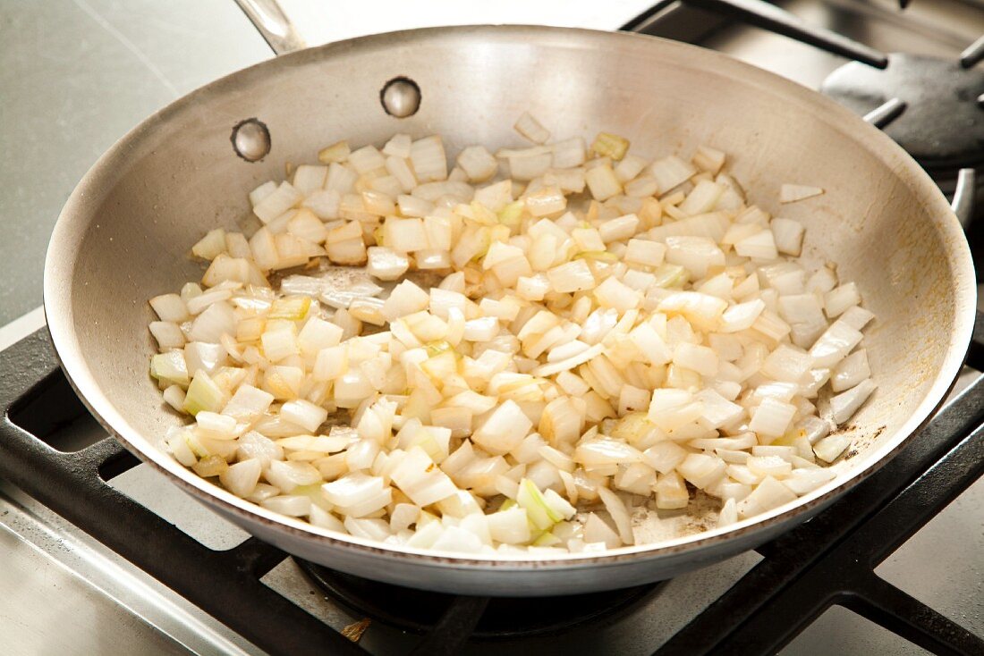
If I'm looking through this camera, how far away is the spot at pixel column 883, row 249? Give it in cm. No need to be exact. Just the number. 49
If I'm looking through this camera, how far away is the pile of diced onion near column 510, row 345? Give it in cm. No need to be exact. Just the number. 47
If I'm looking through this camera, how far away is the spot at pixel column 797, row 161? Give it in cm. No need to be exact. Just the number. 52
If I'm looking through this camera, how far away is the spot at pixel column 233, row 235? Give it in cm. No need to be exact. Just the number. 51
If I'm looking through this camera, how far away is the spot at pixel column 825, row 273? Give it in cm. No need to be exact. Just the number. 50
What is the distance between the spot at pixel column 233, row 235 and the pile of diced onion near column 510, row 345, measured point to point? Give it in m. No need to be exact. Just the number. 0.11
